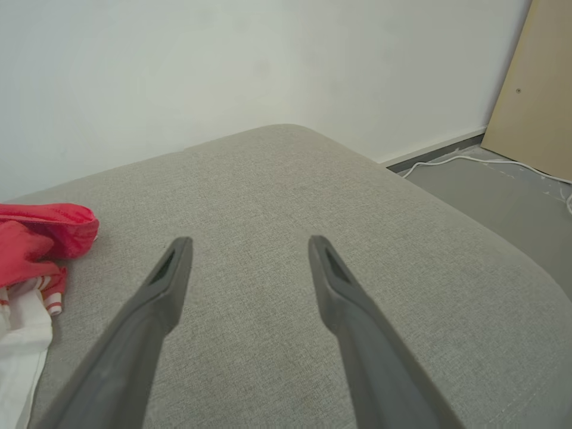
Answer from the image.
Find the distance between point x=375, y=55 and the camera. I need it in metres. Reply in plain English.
From the lens, point x=375, y=55 is about 0.721 m away.
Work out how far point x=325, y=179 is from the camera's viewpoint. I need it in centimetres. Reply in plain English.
Seen from the camera, point x=325, y=179 lies at a depth of 36.2 cm.
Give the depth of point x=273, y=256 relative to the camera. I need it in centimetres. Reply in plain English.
Along the camera's viewing axis, point x=273, y=256 is 25.9 cm out.
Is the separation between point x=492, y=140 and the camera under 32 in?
no
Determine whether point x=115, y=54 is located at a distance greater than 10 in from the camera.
yes
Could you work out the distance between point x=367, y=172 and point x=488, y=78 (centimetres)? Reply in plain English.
The actual distance between point x=367, y=172 and point x=488, y=78 is close to 90.6 cm.
